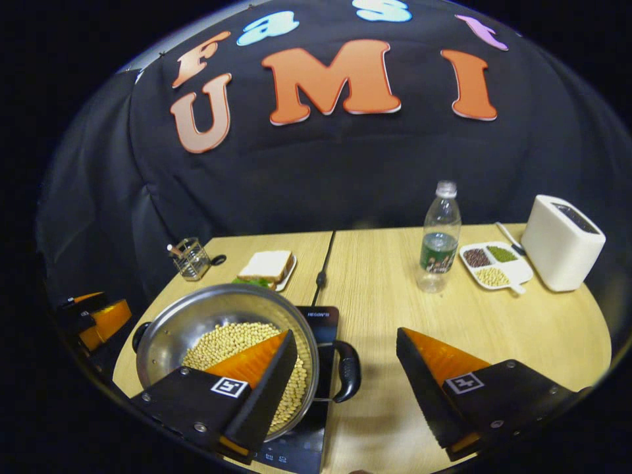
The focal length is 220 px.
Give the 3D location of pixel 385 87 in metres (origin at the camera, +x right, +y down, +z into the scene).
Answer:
(0.164, -0.454, 0.402)

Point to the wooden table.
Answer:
[513, 329]

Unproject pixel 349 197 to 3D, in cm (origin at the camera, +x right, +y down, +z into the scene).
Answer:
(10.0, -13.7, 62.0)

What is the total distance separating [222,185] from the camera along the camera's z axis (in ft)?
2.157

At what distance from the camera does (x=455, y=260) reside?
1.302 feet

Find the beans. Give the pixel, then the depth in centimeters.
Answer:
(220, 339), 26.4 centimeters

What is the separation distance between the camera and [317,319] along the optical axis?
11.27 inches

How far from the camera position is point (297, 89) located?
43.5 centimetres

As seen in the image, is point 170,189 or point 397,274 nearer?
point 397,274

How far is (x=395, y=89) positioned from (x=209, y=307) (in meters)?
0.690

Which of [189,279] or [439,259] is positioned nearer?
[439,259]

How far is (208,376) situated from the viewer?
0.072 meters

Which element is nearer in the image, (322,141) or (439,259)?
(439,259)

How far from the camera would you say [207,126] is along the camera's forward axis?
1.702ft

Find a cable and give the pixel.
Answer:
[320, 276]

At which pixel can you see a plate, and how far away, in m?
(287, 276), 0.449 m

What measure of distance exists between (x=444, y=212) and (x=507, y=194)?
49.9cm

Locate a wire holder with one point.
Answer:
(188, 258)

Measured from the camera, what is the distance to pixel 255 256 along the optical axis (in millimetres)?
493

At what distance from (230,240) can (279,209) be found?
0.212 metres

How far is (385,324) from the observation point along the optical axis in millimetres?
307

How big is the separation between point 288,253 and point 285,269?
5.7cm

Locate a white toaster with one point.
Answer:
(562, 240)
